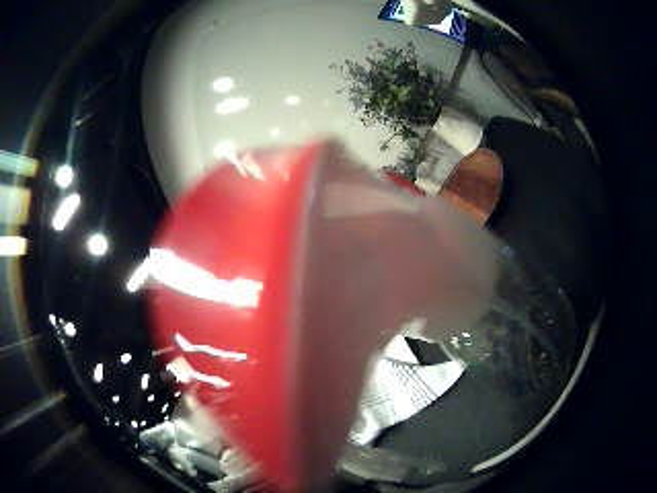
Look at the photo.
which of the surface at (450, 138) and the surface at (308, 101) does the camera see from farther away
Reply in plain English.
The more distant is the surface at (308, 101).
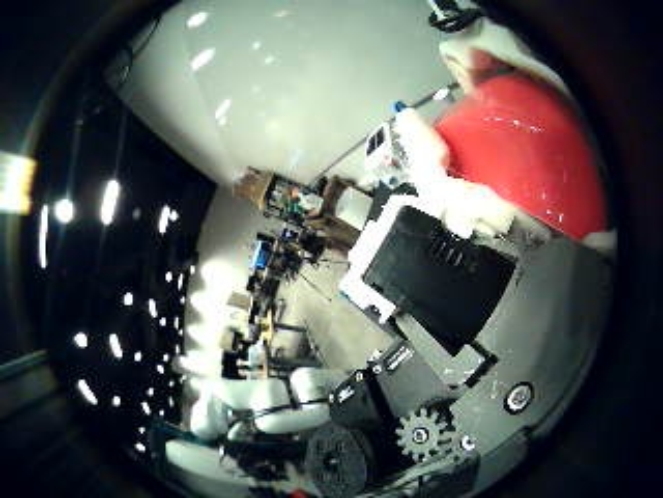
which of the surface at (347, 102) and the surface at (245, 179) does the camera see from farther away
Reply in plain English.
The more distant is the surface at (245, 179).
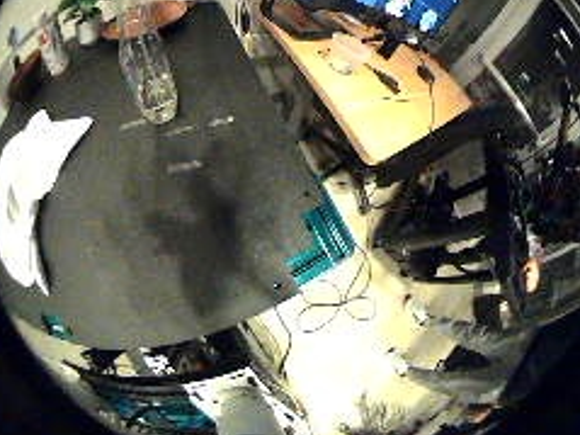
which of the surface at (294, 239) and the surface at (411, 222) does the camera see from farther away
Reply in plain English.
The more distant is the surface at (411, 222).
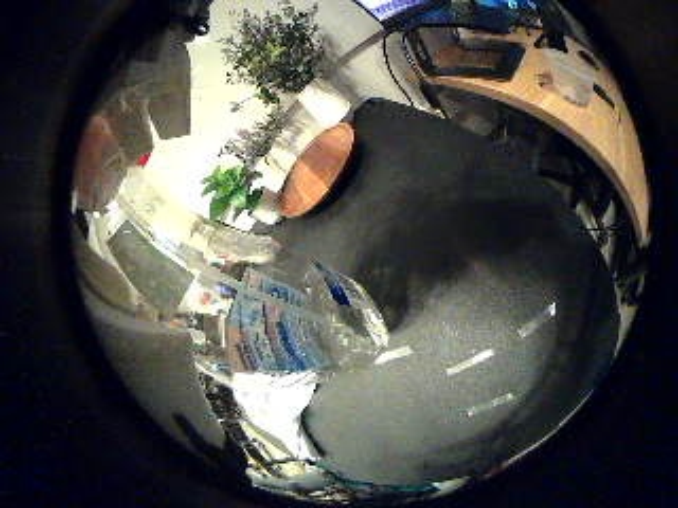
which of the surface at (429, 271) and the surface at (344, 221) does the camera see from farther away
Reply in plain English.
The more distant is the surface at (344, 221).
